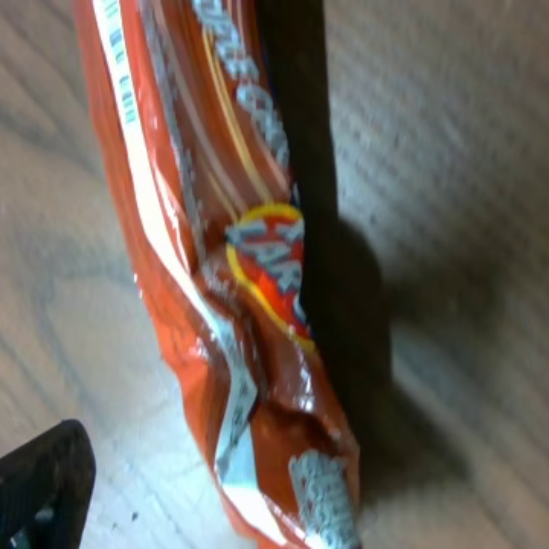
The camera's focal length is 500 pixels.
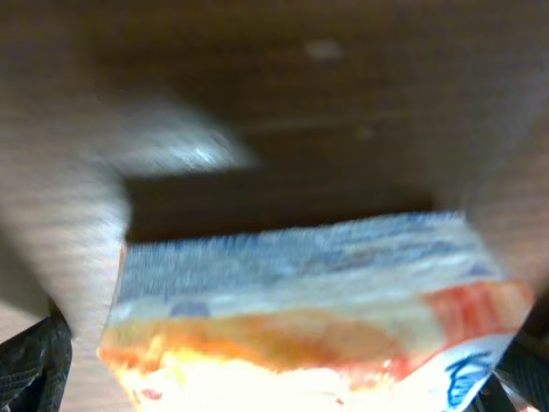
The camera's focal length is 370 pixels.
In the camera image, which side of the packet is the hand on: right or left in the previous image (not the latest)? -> Right.
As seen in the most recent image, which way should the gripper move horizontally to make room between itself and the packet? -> Left.
